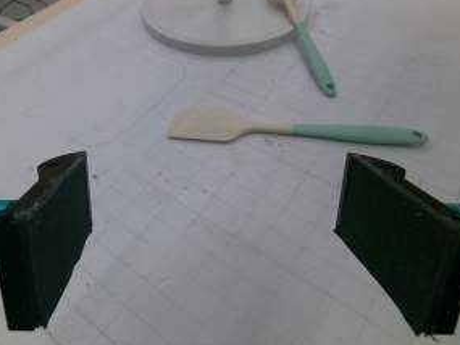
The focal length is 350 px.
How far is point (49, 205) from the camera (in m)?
0.075
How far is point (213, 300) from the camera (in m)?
0.212
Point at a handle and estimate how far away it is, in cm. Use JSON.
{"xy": [360, 134], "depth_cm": 28.2}
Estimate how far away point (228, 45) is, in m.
0.371
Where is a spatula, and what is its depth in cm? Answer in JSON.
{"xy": [200, 123], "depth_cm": 31.3}
